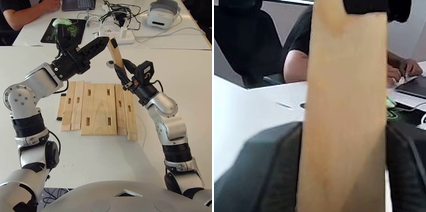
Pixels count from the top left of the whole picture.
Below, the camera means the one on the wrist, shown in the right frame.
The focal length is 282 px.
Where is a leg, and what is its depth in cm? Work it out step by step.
Location: (346, 164)
Edge pixels: (302, 141), (384, 142)
Size in pixels = sqrt((384 - 302)**2 + (142 - 141)**2) = 82 px
Real size ~ 2.6 cm
Depth = focal length * real size / size in pixels = 282 * 2.6 / 82 = 8.9 cm
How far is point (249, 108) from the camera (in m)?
0.626
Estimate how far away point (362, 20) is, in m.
0.101
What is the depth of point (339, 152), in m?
0.089
